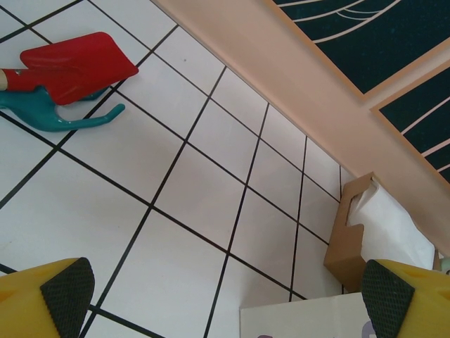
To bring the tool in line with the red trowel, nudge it left.
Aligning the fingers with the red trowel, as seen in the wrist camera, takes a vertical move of 0.04 m up.
